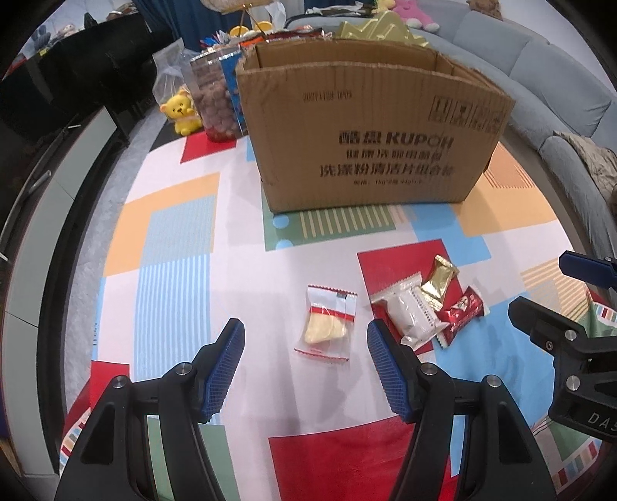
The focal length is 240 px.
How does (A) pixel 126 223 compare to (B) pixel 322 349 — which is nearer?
(B) pixel 322 349

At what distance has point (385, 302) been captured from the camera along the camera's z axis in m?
0.179

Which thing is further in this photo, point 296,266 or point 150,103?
point 150,103

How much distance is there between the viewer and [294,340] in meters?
0.188

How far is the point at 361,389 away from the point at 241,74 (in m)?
0.241

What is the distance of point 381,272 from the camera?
209 millimetres

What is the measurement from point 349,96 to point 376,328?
0.143 m

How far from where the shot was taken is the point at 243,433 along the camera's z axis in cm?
15.4

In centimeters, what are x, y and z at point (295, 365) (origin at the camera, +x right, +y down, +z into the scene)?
(-0.8, 8.4, 17.9)

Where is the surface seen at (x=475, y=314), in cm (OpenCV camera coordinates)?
(14.8, 4.6, 16.6)

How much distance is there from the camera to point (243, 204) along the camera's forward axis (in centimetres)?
25.7

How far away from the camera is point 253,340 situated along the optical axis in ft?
0.624

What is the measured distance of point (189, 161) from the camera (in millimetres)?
309

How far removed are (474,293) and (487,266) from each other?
56 mm

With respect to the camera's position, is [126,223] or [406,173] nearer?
[406,173]

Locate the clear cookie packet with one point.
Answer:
(328, 322)

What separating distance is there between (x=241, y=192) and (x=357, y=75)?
0.191 m

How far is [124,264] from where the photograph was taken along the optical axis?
236mm
